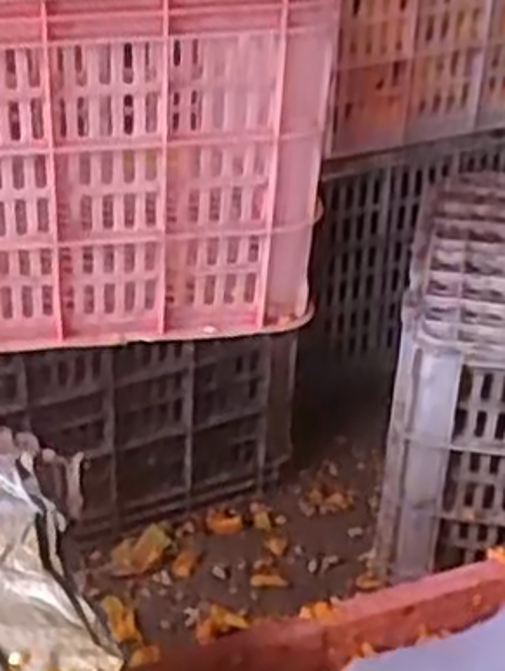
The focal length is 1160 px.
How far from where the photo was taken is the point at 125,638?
1046 millimetres

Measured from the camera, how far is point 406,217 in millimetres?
1325

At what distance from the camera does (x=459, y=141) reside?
131.3 cm

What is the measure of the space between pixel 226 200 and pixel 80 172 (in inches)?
4.46

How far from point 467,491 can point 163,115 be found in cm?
42.4

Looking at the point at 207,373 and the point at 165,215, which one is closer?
the point at 165,215

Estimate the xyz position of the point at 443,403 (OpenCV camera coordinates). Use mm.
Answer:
(157, 57, 989)

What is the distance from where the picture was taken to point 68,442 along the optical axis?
1.09 metres

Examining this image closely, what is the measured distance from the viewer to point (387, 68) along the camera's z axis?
4.135 feet

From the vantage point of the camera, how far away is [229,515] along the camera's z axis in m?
1.20

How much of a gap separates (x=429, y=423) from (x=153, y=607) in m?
0.32

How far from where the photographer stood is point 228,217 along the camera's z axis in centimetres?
90.7

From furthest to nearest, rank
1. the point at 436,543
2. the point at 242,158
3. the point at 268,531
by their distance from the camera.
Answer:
the point at 268,531, the point at 436,543, the point at 242,158

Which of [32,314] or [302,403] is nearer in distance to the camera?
[32,314]

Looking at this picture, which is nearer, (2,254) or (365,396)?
(2,254)

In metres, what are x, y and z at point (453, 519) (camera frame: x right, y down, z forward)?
(0.177, 0.163, 1.044)

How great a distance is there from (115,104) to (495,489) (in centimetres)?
46.7

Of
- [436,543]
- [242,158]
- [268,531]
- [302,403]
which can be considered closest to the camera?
[242,158]

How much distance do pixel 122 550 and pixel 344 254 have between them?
1.369 ft

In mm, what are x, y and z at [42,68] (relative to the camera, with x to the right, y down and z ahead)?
(-146, -185, 817)

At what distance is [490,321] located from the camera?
1010mm

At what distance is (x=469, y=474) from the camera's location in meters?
1.02

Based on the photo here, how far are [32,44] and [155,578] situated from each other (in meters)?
0.55
